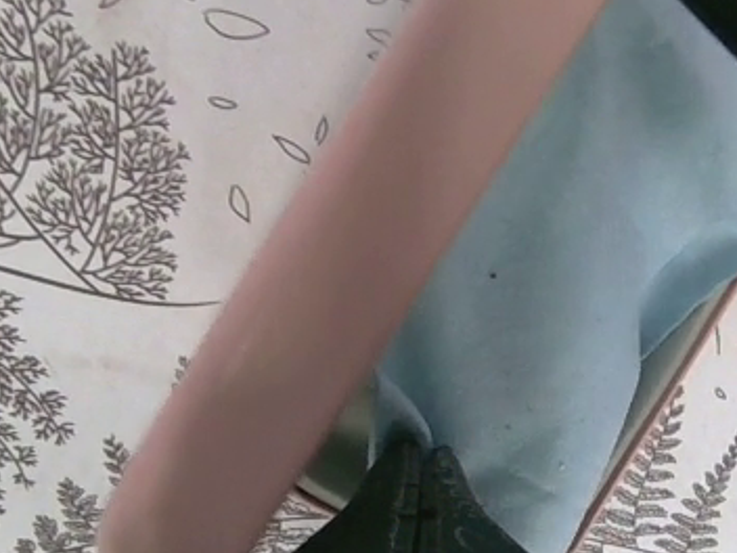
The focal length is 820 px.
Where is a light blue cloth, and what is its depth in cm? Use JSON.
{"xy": [656, 179], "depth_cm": 15.8}
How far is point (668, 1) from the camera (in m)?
0.149
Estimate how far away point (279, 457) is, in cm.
8.4
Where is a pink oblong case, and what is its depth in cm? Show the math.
Pixel: (488, 38)
Endpoints: (321, 153), (453, 238)
Size in the image = √((453 - 321)² + (238 - 153)²) = 157 px
Physical size ≈ 1.5 cm
Depth = focal length × physical size / size in the image = 820 × 1.5 / 157 = 7.8 cm
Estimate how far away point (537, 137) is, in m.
0.151
